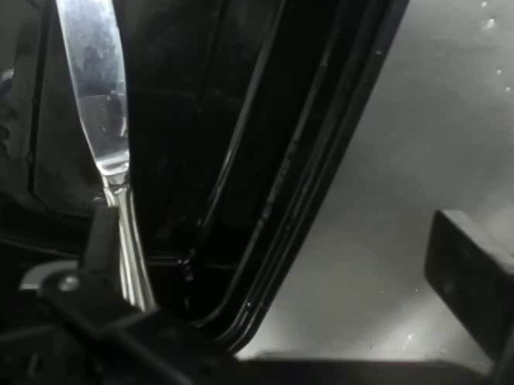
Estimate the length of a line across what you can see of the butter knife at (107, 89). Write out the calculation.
Real size ≈ 1.9 cm
Edge pixels: (74, 97), (126, 85)
Size in pixels = √((126 - 74)² + (97 - 85)²) = 53 px
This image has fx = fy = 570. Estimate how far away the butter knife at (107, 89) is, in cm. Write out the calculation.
Distance = focal length · real size / size in pixels = 570 · 1.9 / 53 = 20.4 cm
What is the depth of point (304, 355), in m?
0.333
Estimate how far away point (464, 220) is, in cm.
14.8
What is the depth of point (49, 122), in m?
0.236
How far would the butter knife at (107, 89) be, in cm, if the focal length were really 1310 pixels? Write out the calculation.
Distance = focal length · real size / size in pixels = 1310 · 1.9 / 53 = 47.0 cm
